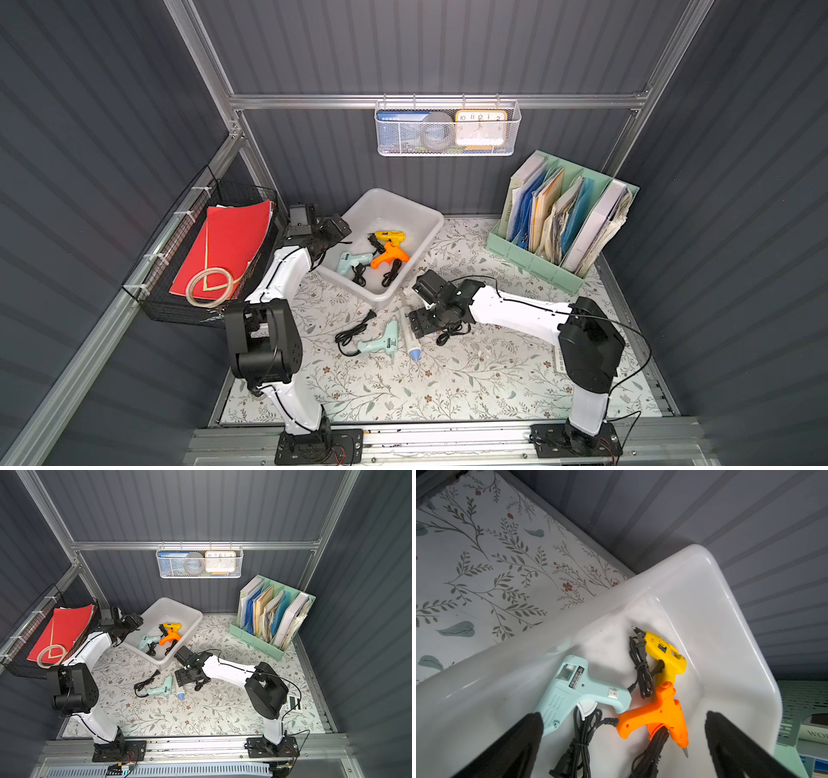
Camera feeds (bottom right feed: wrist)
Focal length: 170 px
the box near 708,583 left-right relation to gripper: right
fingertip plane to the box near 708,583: 22.0 cm
